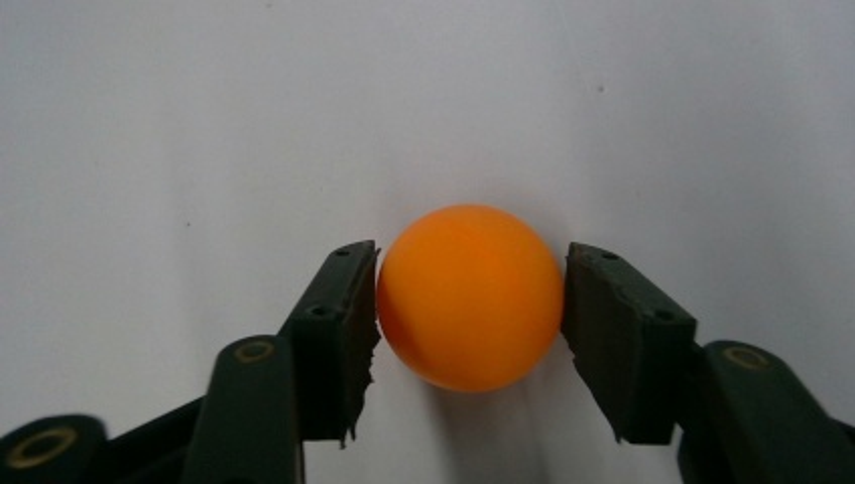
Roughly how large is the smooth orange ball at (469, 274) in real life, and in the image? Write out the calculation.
Physical size ≈ 3.5 cm
Edges: (469, 206), (469, 390)
Size in pixels = 390 - 206 = 184 px
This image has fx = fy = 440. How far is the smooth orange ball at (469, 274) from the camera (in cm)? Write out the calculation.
Depth = focal length * physical size / size in pixels = 440 * 3.5 / 184 = 8.4 cm
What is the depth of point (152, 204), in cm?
13.2
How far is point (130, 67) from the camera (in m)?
0.139
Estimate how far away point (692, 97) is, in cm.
11.3
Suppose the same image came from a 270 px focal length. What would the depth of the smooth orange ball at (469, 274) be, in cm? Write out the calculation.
Depth = focal length * physical size / size in pixels = 270 * 3.5 / 184 = 5.1 cm
